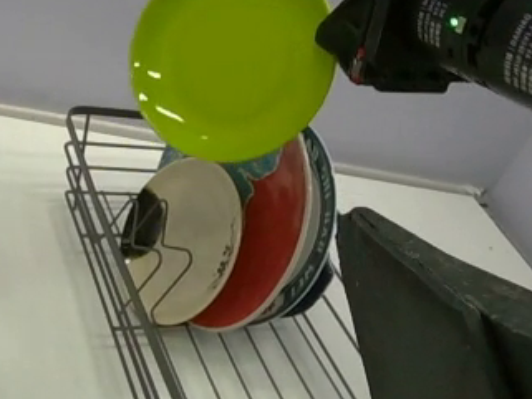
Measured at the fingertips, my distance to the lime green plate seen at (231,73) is 326 millimetres.
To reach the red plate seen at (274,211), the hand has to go right.
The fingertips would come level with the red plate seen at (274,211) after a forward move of 210 millimetres.
